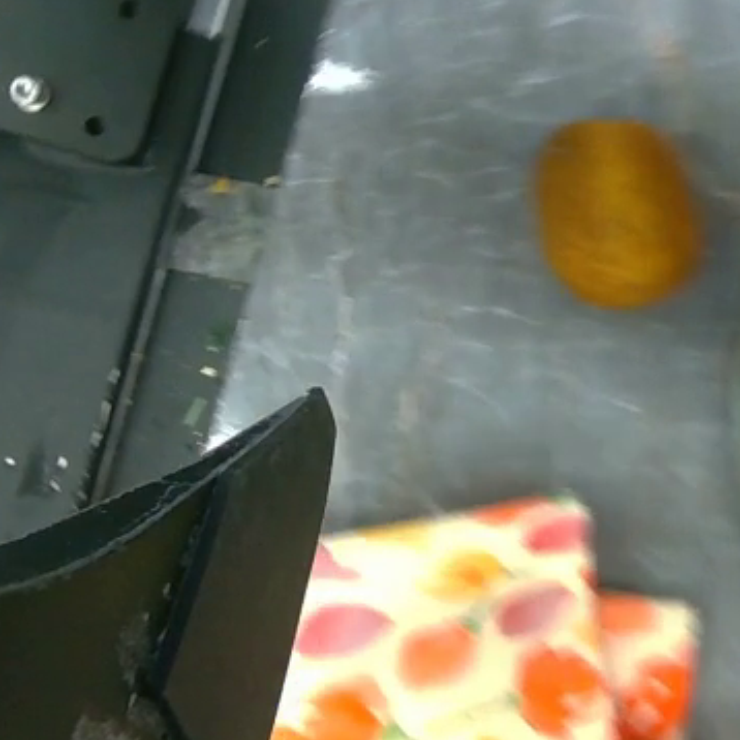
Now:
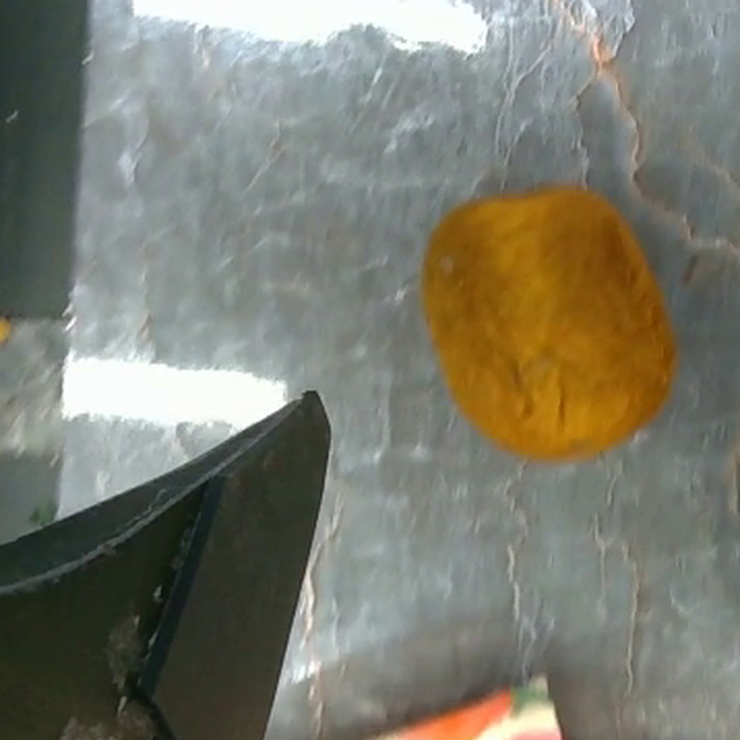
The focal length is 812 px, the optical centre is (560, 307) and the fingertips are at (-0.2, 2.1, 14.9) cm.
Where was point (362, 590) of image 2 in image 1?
[448, 410]
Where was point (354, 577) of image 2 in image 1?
[443, 400]
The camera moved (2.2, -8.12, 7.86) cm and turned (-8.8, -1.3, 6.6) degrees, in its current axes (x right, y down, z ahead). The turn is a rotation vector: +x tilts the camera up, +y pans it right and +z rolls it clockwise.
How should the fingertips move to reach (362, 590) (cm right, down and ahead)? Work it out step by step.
Same point in image 1: (448, 410)
Lens distortion: small
Without the rotation = (448, 410) rotated by (8.8, 1.3, -6.6) degrees = (473, 296)
Disparity in y = 296 − 590 = -294 px
Pixels from centre = 296 − 307 = -11 px
Depth = (focal length × move down − pixels from centre × move ahead) / disparity = (812 × (-8.12) − (-11) × 7.86) / (-294) = (-6593.44 − (-86.46)) / (-294) = -6506.98 / (-294) = 22.1 cm
Right of the camera = (x − centre x) × depth / focal length = (362 − 560) × 22.1 / 812 = -5.4 cm
Down from the camera = (y − centre y) × depth / focal length = (590 − 307) × 22.1 / 812 = 7.7 cm
From the fingertips = (right, down, depth) − fingertips = (-5.4, 7.7, 22.1) − (-0.2, 2.1, 14.9) = (-5.2, 5.6, 7.2) cm
Between the fingers? no
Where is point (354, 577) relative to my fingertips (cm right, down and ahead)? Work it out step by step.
Same point in image 1: (443, 400)
Lens distortion: small
Without the rotation = (443, 400) rotated by (8.8, 1.3, -6.6) degrees = (467, 287)
Disparity in y = 287 − 577 = -290 px
Pixels from centre = 287 − 307 = -20 px
Depth = (focal length × move down − pixels from centre × move ahead) / disparity = (812 × (-8.12) − (-20) × 7.86) / (-290) = (-6593.44 − (-157.2)) / (-290) = -6436.24 / (-290) = 22.2 cm
Right of the camera = (x − centre x) × depth / focal length = (354 − 560) × 22.2 / 812 = -5.6 cm
Down from the camera = (y − centre y) × depth / focal length = (577 − 307) × 22.2 / 812 = 7.4 cm
From the fingertips = (right, down, depth) − fingertips = (-5.6, 7.4, 22.2) − (-0.2, 2.1, 14.9) = (-5.4, 5.3, 7.3) cm
Between the fingers? no
